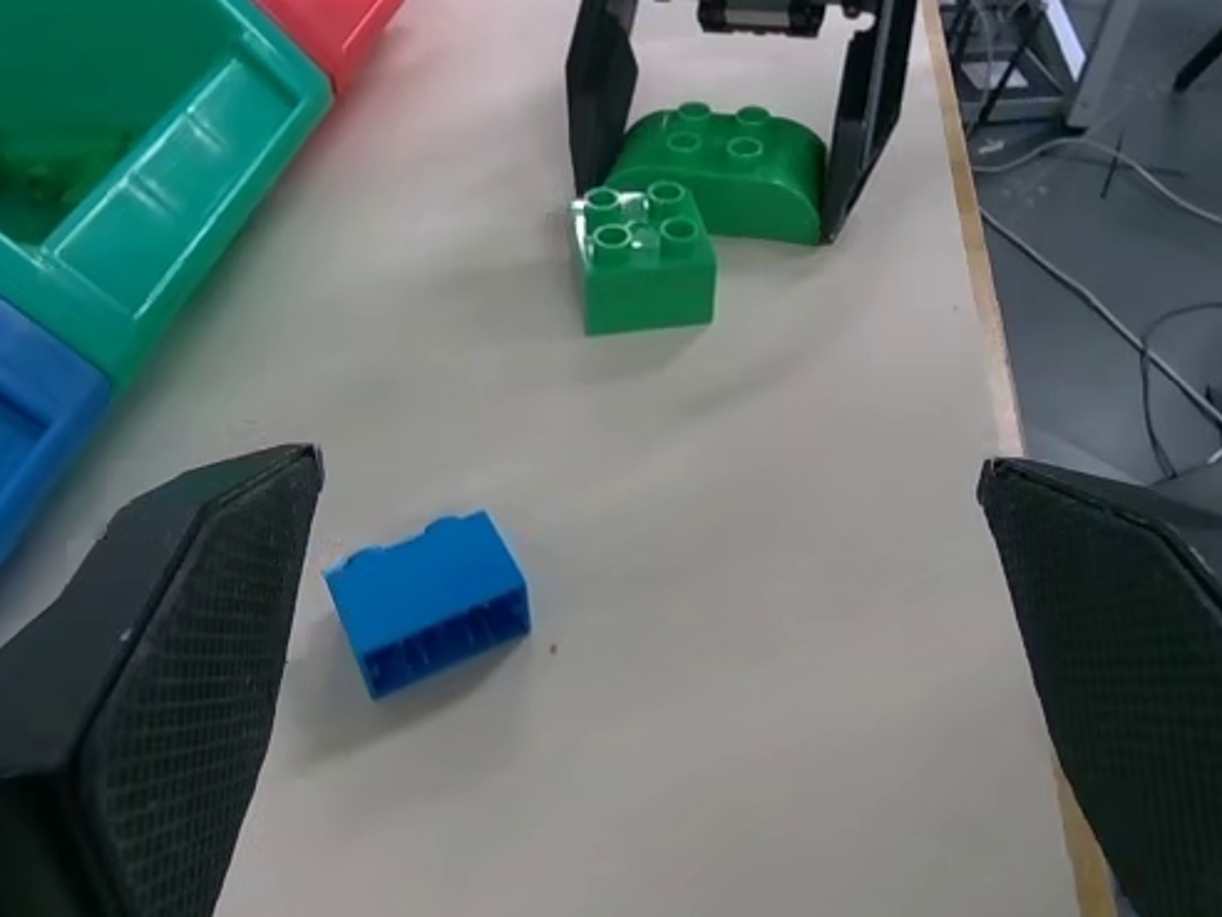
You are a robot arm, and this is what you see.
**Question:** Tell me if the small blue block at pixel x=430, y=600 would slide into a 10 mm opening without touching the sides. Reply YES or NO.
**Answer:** NO

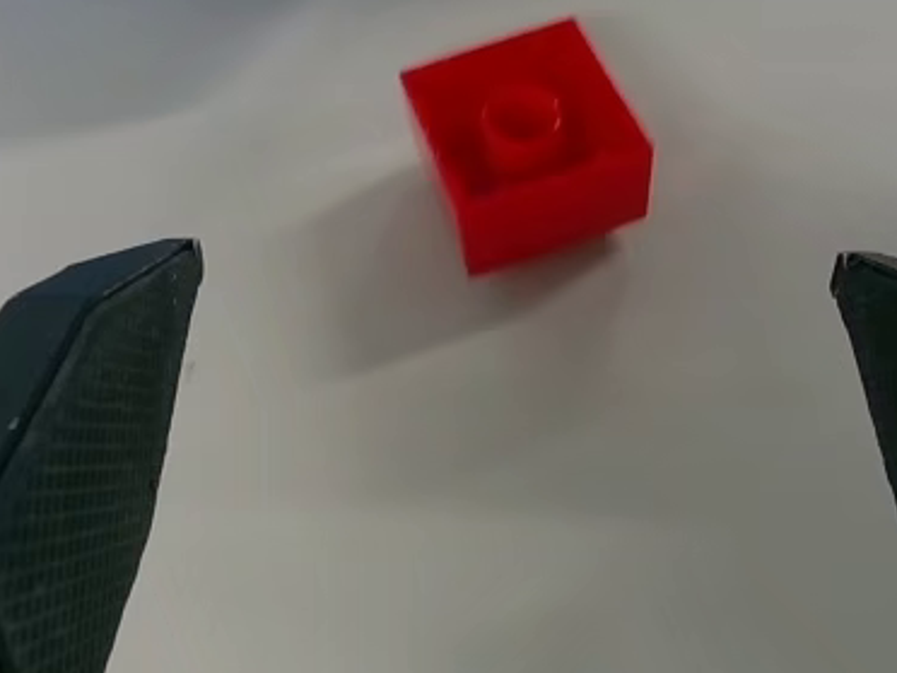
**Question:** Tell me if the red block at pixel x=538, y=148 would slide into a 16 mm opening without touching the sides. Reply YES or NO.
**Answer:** NO

